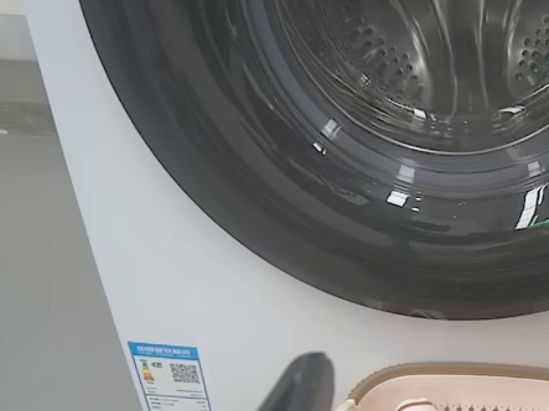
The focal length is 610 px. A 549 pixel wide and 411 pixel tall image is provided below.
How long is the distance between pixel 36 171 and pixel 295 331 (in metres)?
0.859

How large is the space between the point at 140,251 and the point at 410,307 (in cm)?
23.8

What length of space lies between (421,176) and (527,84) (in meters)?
0.110

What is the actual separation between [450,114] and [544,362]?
256 millimetres

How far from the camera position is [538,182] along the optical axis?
1.454ft

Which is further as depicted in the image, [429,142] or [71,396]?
[71,396]

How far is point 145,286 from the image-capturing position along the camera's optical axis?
0.583m

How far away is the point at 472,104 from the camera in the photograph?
47.2 centimetres

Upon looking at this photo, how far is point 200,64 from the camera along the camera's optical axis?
0.450 m

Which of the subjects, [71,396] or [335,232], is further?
[71,396]

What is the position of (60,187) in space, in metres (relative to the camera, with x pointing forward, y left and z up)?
(1.212, 0.363, 0.027)

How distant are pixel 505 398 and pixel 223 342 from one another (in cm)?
27.6

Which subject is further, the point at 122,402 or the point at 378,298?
the point at 122,402

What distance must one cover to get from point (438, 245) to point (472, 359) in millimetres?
160

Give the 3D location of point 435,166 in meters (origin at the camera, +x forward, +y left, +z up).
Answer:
(0.488, -0.131, 0.033)

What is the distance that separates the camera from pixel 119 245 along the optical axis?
566mm

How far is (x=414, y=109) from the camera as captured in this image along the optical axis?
0.488 metres

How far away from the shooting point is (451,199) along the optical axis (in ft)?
1.528

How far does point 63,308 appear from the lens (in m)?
0.907

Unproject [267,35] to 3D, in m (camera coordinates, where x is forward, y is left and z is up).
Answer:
(0.465, 0.002, 0.122)

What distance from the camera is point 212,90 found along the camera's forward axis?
45.4cm
